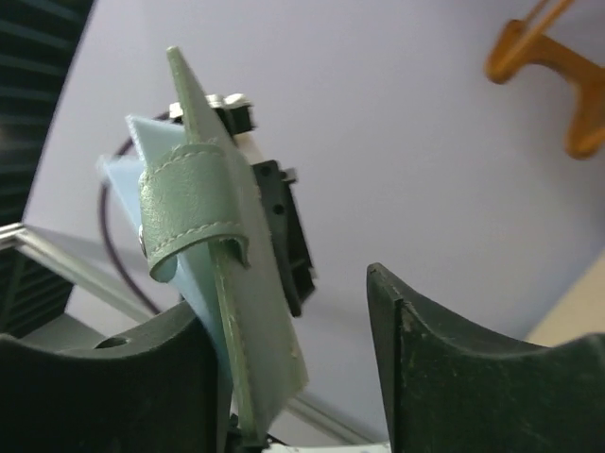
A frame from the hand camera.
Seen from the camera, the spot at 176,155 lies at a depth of 10 centimetres.
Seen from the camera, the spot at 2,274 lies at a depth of 232 centimetres.
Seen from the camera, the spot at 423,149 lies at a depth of 60 centimetres.
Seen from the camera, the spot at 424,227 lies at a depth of 63 centimetres.
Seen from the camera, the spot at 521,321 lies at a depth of 64 centimetres.
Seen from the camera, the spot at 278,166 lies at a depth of 27 centimetres.
